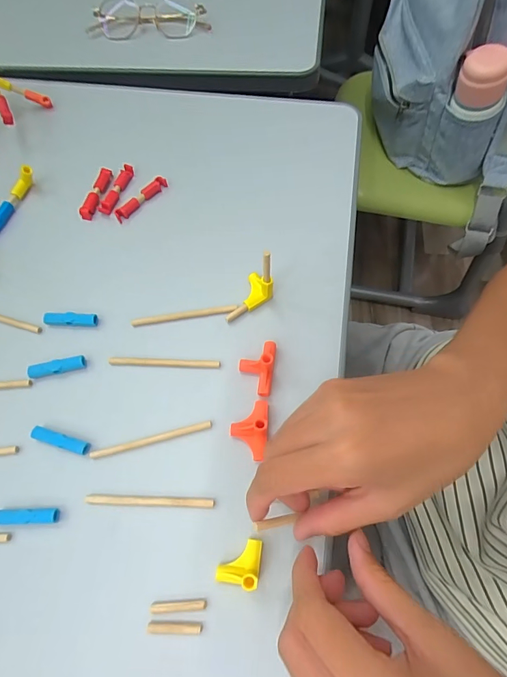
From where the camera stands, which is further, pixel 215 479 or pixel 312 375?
pixel 312 375

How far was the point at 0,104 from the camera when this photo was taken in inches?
15.57

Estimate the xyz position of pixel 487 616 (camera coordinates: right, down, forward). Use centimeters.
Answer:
(18.9, 22.5, 31.4)

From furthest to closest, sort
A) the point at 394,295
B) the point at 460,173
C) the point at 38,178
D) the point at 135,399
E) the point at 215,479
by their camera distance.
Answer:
1. the point at 394,295
2. the point at 460,173
3. the point at 38,178
4. the point at 135,399
5. the point at 215,479

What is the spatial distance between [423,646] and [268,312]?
22.5cm

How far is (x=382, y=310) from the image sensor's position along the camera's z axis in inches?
42.38

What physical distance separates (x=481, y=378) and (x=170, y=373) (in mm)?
209

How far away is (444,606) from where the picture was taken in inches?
13.86

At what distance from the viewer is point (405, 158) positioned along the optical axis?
0.768 m

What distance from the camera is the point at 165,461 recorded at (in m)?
0.274

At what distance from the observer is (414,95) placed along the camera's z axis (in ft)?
2.091

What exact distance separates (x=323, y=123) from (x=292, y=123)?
0.035 meters

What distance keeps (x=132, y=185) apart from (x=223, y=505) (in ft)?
1.018

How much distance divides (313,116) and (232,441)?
1.194 ft

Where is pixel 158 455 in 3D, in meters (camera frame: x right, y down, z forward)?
(-0.067, 0.083, 0.276)

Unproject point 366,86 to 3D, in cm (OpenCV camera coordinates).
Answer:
(27.7, -61.8, 95.3)

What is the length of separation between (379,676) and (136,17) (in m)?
0.698

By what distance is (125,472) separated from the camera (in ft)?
0.889

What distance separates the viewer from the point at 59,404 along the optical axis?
0.295 metres

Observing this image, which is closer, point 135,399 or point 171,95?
point 135,399

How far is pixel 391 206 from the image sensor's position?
29.97 inches

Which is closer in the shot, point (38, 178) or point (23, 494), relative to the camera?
point (23, 494)

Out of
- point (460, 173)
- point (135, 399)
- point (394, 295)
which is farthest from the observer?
point (394, 295)
